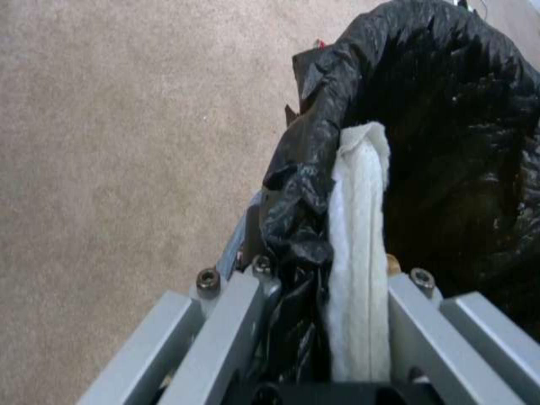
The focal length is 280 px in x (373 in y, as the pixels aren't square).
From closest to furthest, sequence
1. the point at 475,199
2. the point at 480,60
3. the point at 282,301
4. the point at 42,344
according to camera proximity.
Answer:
1. the point at 282,301
2. the point at 480,60
3. the point at 475,199
4. the point at 42,344

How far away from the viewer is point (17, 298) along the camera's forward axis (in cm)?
32.7

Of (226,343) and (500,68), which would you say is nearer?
(226,343)

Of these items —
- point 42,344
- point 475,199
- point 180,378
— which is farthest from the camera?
point 42,344

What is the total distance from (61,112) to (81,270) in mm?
187

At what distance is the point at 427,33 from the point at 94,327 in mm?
416

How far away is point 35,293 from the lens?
335 millimetres

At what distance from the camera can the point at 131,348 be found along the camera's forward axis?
69 mm

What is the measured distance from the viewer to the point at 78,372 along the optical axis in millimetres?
331

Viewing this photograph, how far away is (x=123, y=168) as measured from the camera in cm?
42.8

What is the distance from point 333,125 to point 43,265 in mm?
401

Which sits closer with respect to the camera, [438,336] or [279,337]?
[438,336]

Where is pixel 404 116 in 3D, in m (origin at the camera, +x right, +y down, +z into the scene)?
(0.087, -0.041, 0.177)

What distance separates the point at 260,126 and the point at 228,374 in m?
0.536

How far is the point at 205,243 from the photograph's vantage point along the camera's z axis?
1.482 feet

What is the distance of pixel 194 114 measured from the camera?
517 millimetres

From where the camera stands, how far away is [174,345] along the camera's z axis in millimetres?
75

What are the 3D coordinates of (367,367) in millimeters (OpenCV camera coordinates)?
(31, 39, 85)

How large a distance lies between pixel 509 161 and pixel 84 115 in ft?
1.690

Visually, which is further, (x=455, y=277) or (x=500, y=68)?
(x=455, y=277)

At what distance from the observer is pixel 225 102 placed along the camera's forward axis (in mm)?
559

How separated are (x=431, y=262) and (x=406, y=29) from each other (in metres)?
0.147

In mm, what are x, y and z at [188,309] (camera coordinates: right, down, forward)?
(-24, 24, 81)
